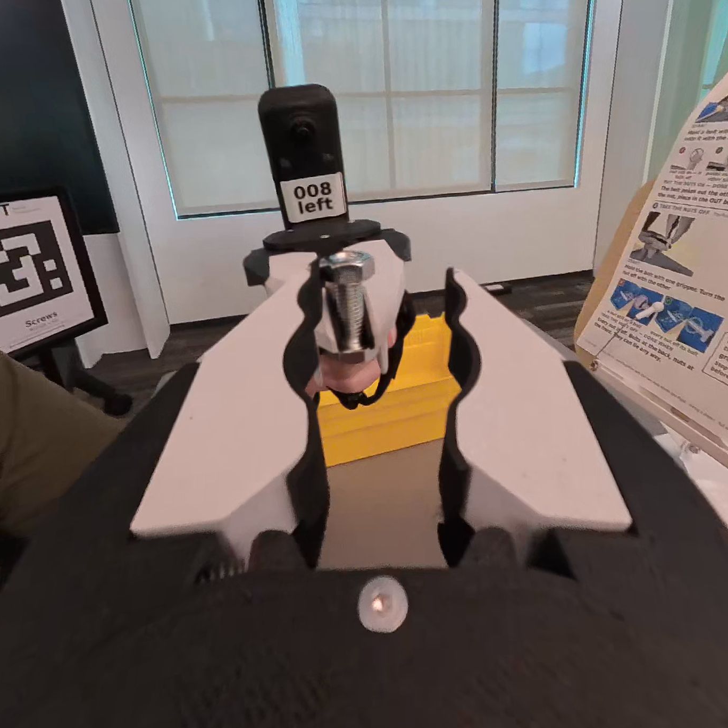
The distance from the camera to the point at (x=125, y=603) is 0.06 m.
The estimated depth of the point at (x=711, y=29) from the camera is 2.44 m.
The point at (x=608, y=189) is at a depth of 3.08 m.
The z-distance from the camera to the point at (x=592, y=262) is 3.44 m.
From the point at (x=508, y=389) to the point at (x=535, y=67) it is 3.62 m.
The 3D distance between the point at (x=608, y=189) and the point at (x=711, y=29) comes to 1.15 m.
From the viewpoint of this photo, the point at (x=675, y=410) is 0.39 m away.
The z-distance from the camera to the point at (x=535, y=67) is 2.74 m.
